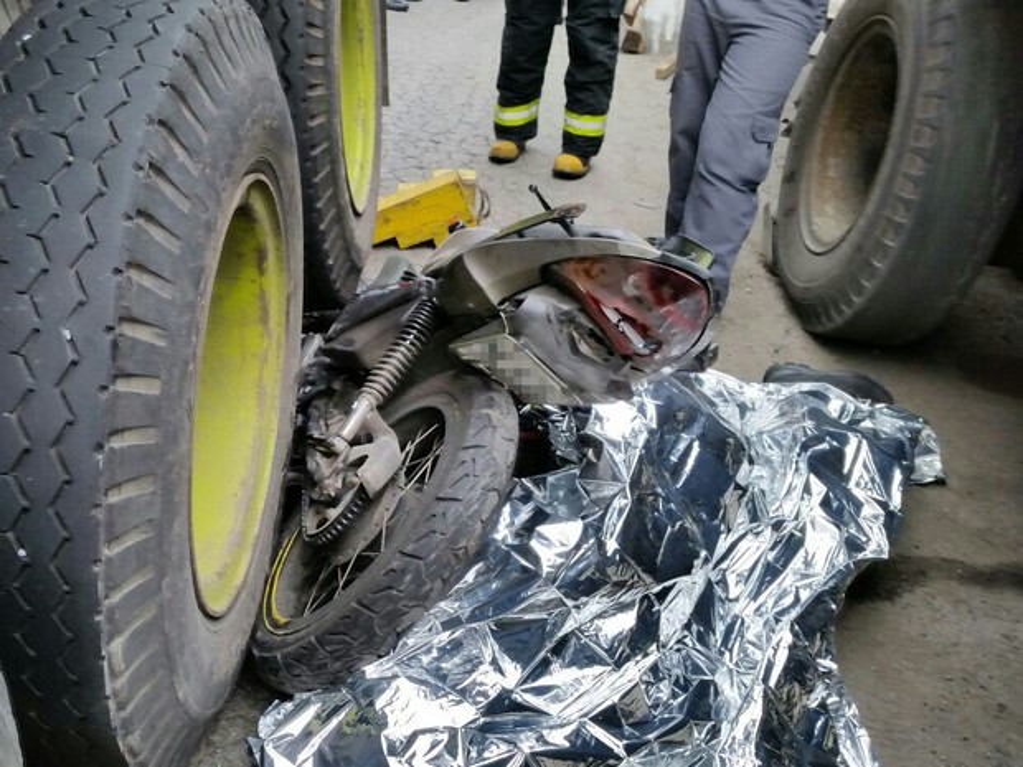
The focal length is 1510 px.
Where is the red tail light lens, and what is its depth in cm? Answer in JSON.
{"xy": [641, 305], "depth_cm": 248.0}
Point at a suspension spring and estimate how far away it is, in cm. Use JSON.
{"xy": [401, 353], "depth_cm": 254.5}
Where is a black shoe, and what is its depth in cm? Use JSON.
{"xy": [832, 378], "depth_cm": 311.0}
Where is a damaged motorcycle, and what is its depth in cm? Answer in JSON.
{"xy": [451, 416], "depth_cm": 250.5}
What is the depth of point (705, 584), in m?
2.433
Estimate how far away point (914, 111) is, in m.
3.263
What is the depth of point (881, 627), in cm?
268.8
